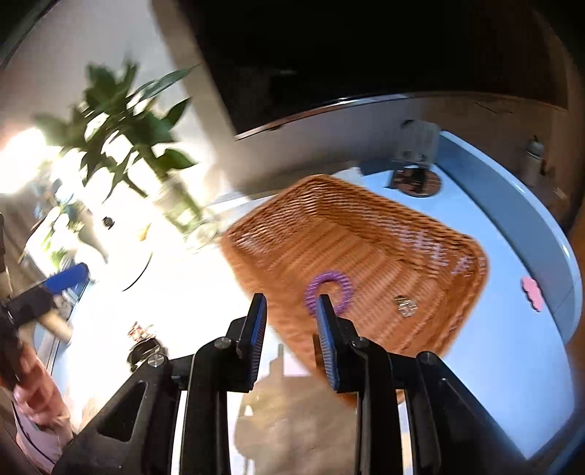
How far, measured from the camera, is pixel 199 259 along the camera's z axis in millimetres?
402

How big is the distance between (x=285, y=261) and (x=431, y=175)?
0.311 metres

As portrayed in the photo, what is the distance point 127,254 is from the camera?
0.504 meters

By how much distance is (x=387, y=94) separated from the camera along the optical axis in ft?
0.866

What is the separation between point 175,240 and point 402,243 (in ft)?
1.524

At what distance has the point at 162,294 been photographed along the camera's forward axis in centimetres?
36.8

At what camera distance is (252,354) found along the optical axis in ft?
0.243

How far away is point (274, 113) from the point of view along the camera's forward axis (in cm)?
29.2

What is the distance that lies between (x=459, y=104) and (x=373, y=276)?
1.503 ft

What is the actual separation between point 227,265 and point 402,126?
384mm

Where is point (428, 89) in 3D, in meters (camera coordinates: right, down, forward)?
(0.219, -0.246, 0.246)

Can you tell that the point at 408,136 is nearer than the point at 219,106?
Yes

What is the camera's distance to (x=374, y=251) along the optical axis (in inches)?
10.69

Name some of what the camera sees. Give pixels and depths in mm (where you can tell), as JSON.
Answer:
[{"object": "brown wicker basket", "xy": [384, 234], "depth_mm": 267}, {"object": "purple coil bracelet", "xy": [331, 277]}, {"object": "green plant", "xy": [128, 120], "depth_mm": 234}]

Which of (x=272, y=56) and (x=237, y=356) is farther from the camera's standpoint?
(x=272, y=56)

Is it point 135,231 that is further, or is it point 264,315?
point 135,231

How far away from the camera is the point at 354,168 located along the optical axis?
0.403m

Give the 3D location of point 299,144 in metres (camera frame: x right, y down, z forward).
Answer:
(0.016, -0.201, 0.425)
